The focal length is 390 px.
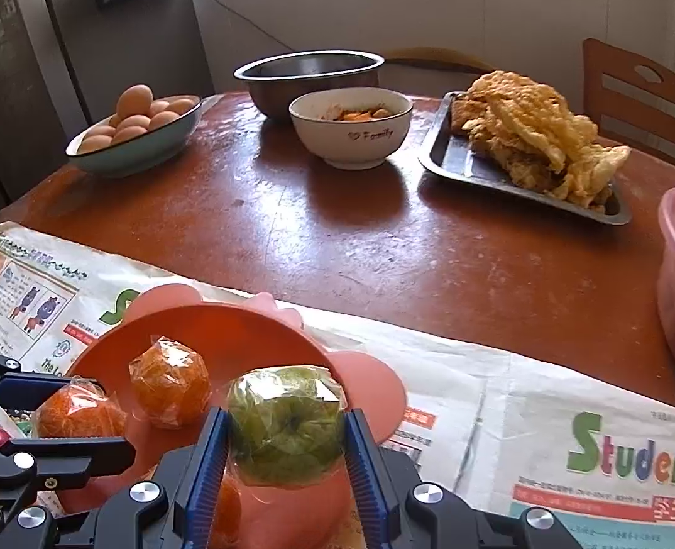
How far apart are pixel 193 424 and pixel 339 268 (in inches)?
5.30

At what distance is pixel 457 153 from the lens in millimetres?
378

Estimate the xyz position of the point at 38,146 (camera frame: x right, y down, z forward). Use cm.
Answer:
(-70.2, -34.6, 69.4)

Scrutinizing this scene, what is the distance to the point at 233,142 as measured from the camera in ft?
1.423

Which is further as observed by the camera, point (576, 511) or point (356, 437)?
point (576, 511)

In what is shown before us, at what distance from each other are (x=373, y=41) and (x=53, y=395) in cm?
118.1

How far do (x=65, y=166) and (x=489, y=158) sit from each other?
587 millimetres

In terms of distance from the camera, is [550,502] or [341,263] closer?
[550,502]

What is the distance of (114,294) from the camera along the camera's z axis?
0.236m

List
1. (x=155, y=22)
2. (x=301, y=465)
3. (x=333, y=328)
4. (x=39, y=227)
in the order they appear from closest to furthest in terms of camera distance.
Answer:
(x=301, y=465) → (x=333, y=328) → (x=39, y=227) → (x=155, y=22)

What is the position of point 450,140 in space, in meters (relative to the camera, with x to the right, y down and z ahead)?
(0.129, -0.151, 0.402)

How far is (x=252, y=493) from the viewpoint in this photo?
14.1 centimetres

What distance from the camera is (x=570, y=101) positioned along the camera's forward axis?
930 mm

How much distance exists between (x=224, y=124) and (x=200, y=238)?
0.893 ft

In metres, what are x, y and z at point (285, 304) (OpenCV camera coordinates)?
(-0.031, 0.018, 0.230)

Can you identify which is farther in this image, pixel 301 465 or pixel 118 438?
pixel 118 438

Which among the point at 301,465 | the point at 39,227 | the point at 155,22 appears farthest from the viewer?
the point at 155,22

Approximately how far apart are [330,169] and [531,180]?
18.6cm

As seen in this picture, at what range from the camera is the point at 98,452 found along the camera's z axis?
0.112 meters

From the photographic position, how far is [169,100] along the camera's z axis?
465 millimetres

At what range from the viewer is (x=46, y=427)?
4.42 inches

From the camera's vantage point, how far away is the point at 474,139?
36.1 centimetres

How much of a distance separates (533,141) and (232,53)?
1110mm
